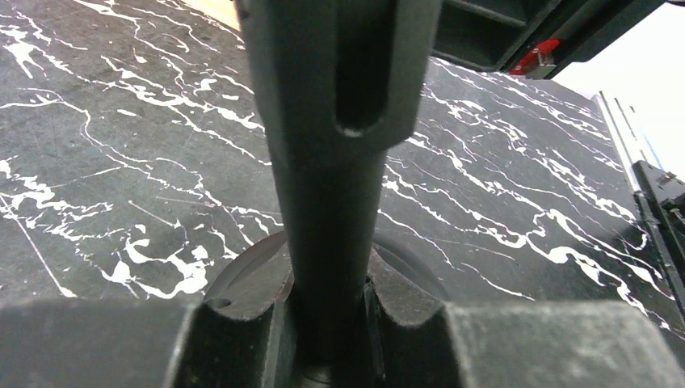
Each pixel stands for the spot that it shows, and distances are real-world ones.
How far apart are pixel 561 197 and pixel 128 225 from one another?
34.9cm

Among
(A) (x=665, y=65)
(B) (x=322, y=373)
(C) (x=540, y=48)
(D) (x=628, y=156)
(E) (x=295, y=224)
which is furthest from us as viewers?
(A) (x=665, y=65)

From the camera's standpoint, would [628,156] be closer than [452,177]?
No

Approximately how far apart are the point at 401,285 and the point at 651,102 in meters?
0.685

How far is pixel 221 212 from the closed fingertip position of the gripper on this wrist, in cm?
6.3

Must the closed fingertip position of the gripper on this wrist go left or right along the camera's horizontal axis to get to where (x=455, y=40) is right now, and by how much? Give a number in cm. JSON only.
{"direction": "right", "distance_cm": 5.0}

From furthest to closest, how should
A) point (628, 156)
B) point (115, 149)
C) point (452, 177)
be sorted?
point (628, 156) → point (452, 177) → point (115, 149)

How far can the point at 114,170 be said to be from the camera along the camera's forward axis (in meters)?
0.169

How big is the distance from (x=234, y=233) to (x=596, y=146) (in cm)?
46.6

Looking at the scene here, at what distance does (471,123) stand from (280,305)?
326 mm

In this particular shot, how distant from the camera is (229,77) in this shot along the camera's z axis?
0.847 feet

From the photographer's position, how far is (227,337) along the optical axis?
47 millimetres

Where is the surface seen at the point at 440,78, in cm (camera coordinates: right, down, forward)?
(11.8, -13.6, 39.5)

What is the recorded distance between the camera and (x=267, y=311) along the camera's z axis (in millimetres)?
72

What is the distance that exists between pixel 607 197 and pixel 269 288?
40.4 centimetres

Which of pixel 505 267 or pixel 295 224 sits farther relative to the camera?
pixel 505 267

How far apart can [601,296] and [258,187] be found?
0.853 feet

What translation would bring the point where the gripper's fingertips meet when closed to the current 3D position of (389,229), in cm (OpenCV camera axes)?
(3.6, 0.3, 7.2)

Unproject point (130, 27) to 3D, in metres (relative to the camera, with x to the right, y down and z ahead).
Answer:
(-0.151, -0.125, 0.253)

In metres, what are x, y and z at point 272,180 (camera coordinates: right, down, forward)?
(-0.038, -0.010, 0.212)

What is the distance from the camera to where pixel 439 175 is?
277 millimetres

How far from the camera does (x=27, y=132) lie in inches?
6.83

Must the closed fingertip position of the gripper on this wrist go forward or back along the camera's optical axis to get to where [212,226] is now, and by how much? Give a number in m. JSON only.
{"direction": "forward", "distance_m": 0.020}

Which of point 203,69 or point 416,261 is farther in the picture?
point 203,69

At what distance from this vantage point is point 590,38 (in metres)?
0.119

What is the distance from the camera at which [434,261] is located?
21.8cm

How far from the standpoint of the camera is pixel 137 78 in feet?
0.736
